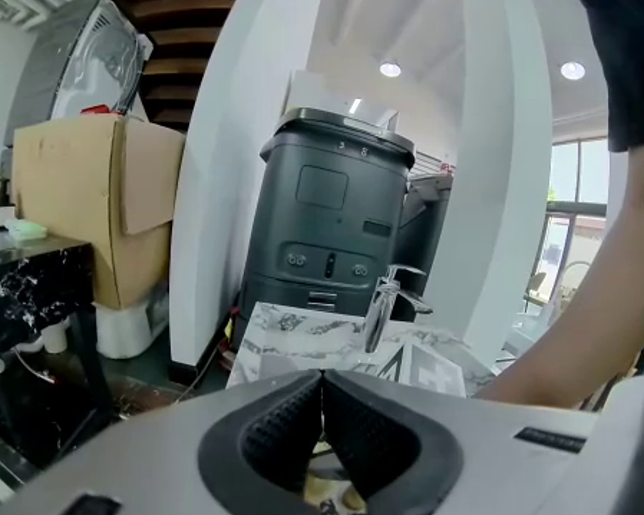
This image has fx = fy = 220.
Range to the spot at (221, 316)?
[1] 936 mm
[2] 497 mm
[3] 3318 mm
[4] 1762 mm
[1]
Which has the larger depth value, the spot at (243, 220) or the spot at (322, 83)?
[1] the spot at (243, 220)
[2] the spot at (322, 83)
[2]
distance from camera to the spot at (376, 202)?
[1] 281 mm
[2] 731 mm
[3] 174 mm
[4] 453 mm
[2]
